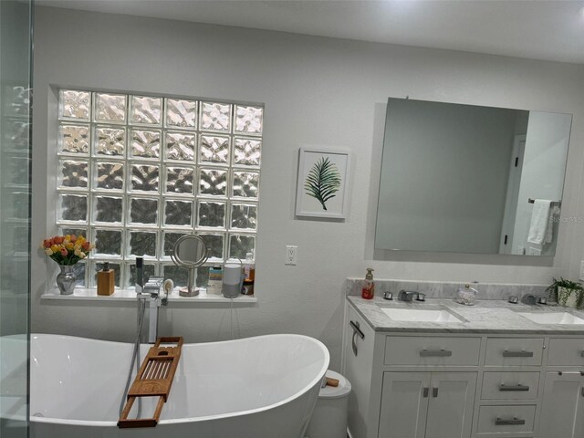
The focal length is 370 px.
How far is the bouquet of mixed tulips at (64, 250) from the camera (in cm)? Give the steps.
Endpoints: (42, 248), (91, 248)
Actual size ≈ 28.0 cm
Size in the image = 91 - 42 = 49 px
Distance from the camera = focal length · actual size / size in the image = 370 · 28.0 / 49 = 211.4 cm
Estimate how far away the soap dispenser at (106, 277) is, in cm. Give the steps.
Endpoints: (105, 262), (105, 296)
Actual size ≈ 20.4 cm
Size in the image = 296 - 262 = 34 px
Distance from the camera = focal length · actual size / size in the image = 370 · 20.4 / 34 = 222.0 cm
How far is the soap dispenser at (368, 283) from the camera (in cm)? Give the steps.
Endpoints: (370, 267), (367, 299)
Actual size ≈ 20.1 cm
Size in the image = √((370 - 367)² + (299 - 267)²) = 32 px
Distance from the camera = focal length · actual size / size in the image = 370 · 20.1 / 32 = 232.4 cm
